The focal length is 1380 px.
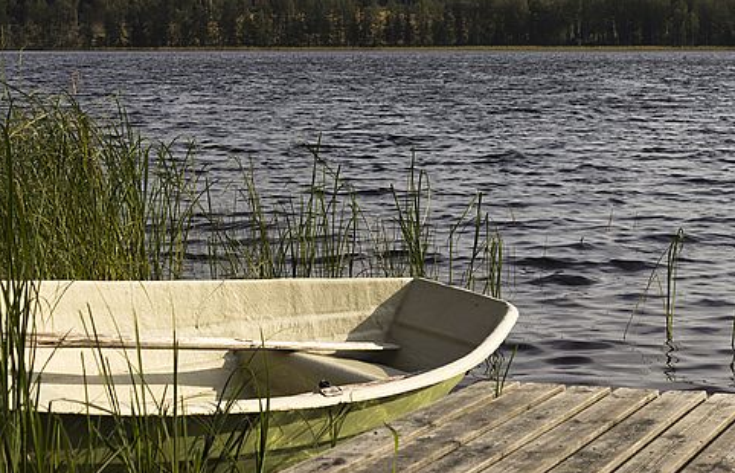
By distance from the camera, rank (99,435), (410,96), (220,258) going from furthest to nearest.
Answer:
(410,96) > (220,258) > (99,435)

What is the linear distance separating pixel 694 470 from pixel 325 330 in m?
2.52

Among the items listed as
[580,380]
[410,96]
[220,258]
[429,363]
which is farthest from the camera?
[410,96]

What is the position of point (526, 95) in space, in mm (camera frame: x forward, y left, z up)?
(46867, -5446, 4820)

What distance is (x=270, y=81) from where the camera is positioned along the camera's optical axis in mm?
58145

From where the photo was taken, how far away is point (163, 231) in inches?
340

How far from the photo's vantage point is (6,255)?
157 inches

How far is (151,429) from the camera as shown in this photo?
4816mm

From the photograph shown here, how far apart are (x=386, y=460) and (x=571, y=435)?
0.72 metres

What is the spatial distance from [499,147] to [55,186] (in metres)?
18.3

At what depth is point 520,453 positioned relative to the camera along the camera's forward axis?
4.66 meters

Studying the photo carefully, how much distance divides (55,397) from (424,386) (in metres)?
1.48

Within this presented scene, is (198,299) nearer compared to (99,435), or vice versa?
(99,435)

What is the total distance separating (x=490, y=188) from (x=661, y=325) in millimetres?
8699

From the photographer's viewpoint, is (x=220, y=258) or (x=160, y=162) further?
(x=220, y=258)

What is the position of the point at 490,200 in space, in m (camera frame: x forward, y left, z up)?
(17.11, -1.53, 0.45)

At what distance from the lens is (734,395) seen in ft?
17.9

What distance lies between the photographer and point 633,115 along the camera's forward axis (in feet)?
119

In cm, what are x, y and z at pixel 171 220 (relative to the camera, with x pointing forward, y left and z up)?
(873, 124, 10)

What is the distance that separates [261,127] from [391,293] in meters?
22.9

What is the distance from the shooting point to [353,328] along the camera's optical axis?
6.60 meters

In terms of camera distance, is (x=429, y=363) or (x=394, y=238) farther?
(x=394, y=238)

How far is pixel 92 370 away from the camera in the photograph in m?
5.94
